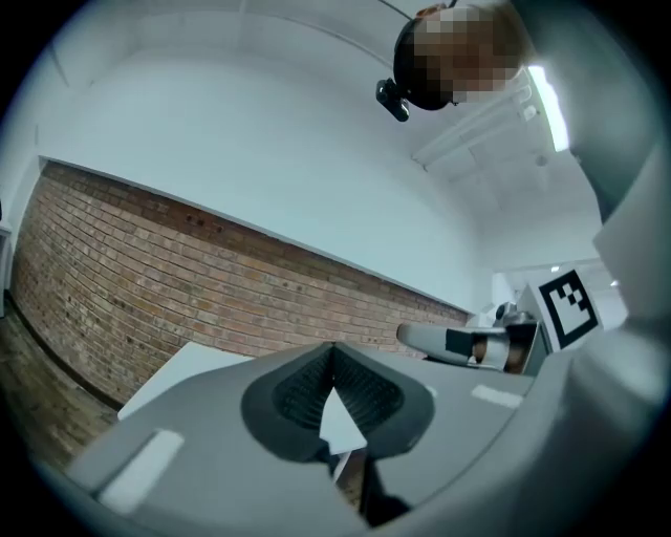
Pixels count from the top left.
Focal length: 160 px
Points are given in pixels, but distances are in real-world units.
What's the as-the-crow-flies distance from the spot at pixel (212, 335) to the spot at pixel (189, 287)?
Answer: Looks like 26.0cm.
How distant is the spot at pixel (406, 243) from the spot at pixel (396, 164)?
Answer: Somewhere around 69.8cm.
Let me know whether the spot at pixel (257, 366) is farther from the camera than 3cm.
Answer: yes
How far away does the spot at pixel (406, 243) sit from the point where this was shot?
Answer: About 108.1cm.
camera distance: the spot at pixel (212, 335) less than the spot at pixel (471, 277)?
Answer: yes
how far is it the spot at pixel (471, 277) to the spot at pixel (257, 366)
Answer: ~239.6cm
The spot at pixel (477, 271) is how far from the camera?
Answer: The depth is 180.3cm.
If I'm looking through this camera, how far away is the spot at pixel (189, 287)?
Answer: Estimated at 60.9cm.
